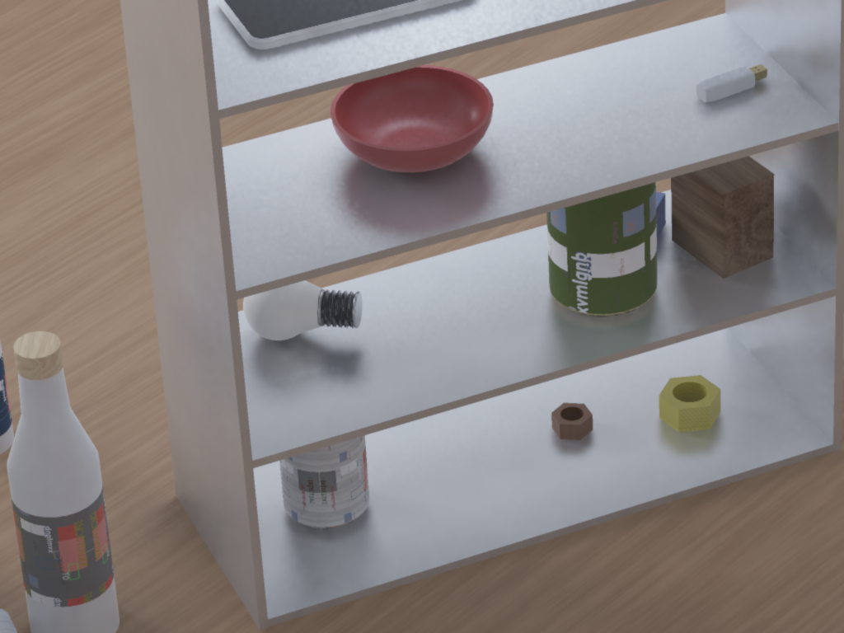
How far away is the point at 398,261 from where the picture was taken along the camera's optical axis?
2769mm

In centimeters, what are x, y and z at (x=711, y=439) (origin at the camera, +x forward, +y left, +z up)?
(255.2, -20.5, -8.7)

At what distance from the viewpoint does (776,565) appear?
2442mm

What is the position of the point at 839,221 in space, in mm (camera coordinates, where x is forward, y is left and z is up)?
(2433, -282, 64)

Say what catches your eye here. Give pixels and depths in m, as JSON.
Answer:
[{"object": "bulb", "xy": [301, 310], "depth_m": 2.420}]

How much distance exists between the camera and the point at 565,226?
7.924ft

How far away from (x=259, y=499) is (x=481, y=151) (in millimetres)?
315

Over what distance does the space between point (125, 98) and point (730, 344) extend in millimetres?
617

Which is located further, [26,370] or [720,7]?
[720,7]

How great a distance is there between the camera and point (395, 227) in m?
2.311

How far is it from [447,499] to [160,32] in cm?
44.6

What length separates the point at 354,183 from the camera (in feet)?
7.733

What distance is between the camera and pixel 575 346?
2.423 m

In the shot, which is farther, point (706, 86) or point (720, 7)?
point (720, 7)

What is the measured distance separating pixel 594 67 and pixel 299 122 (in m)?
0.528

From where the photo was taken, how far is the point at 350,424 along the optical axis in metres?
2.364

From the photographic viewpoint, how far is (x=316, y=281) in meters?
2.752

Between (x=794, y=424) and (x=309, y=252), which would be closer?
(x=309, y=252)
